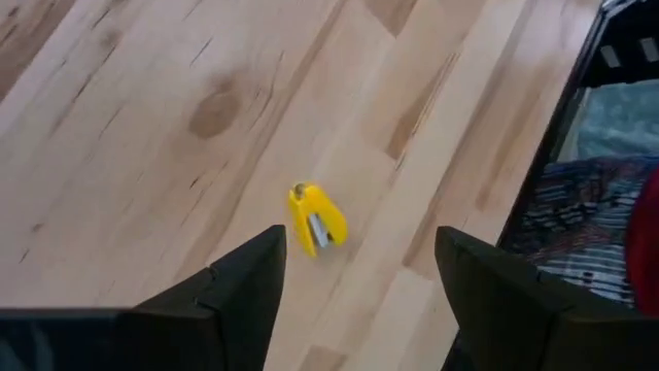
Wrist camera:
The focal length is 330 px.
**Question:** Checking: how far is the spot at [235, 73] from my camera right now? (in mm)
**Answer:** 160 mm

**Question:** Checking: how far is the spot at [178, 100] from the small yellow stapler remover at [316, 218]? (in mm)
**Answer:** 86 mm

**Question:** What distance separates the spot at [453, 221] from the spot at [235, 73]? (in mm)
**Answer:** 187 mm

**Question:** Give me the range from the camera to the spot at [494, 199]. (in mm)
**Answer:** 279 mm

**Question:** ok so the spot at [226, 342] and the small yellow stapler remover at [316, 218], which one is further away from the camera in this shot
**Answer:** The small yellow stapler remover at [316, 218]

**Question:** Need the farther of the spot at [127, 290] and the spot at [520, 70] from the camera.
**Answer:** The spot at [520, 70]

**Question:** Please tell me the depth of the spot at [453, 221] as seen from the camera. (in mm)
**Answer:** 255 mm

